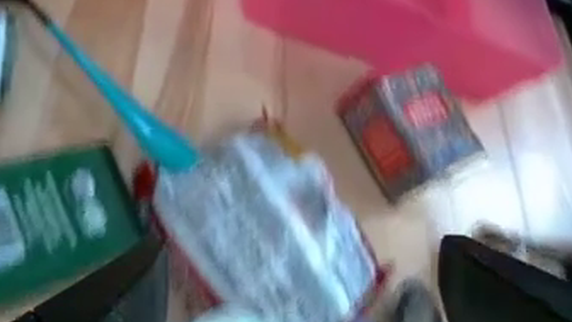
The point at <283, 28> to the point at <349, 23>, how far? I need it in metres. It's about 0.046 metres.
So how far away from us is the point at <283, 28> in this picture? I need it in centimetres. About 39.0 centimetres from the camera.
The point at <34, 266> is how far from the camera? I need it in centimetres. I'd estimate 22.1 centimetres.
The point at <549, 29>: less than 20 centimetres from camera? No.
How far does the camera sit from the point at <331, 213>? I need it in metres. I'd estimate 0.294 metres.
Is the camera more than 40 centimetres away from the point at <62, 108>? No.
